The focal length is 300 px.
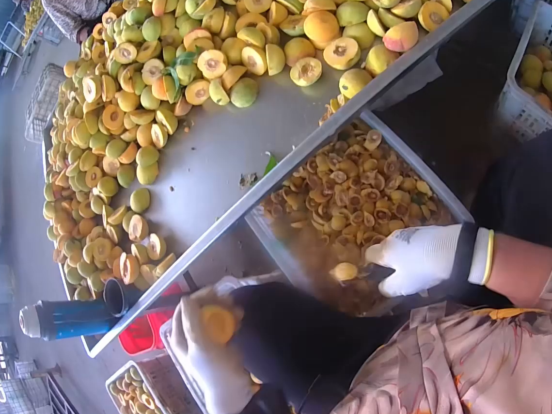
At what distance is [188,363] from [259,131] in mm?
401

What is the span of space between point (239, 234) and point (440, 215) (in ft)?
2.147

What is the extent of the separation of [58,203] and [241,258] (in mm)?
660

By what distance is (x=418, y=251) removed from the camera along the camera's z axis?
12.00 inches

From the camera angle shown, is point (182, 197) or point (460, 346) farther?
point (182, 197)

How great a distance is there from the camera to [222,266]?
41.07 inches

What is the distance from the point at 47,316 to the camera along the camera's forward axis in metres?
0.505

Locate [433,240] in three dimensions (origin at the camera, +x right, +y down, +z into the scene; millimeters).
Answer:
(175, 38, 298)

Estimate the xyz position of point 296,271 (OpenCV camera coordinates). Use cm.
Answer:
(4.3, 13.8, 63.2)

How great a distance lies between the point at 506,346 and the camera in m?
0.175

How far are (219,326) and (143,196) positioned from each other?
425 mm

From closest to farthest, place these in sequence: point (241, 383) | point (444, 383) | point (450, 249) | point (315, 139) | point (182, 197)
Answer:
1. point (444, 383)
2. point (450, 249)
3. point (241, 383)
4. point (315, 139)
5. point (182, 197)

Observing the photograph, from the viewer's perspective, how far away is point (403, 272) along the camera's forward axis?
32.0 cm

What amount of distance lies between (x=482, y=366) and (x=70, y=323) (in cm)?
76.3

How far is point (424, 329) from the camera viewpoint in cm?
28.5

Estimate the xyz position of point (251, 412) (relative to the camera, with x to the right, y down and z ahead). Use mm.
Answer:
(-34, 255, 307)

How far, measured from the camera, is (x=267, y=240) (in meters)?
0.666

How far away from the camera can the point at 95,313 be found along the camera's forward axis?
595 mm

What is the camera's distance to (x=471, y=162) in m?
0.645

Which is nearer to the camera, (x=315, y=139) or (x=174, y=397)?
(x=315, y=139)

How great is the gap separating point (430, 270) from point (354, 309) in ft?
1.007

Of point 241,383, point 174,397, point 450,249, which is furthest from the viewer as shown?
point 174,397
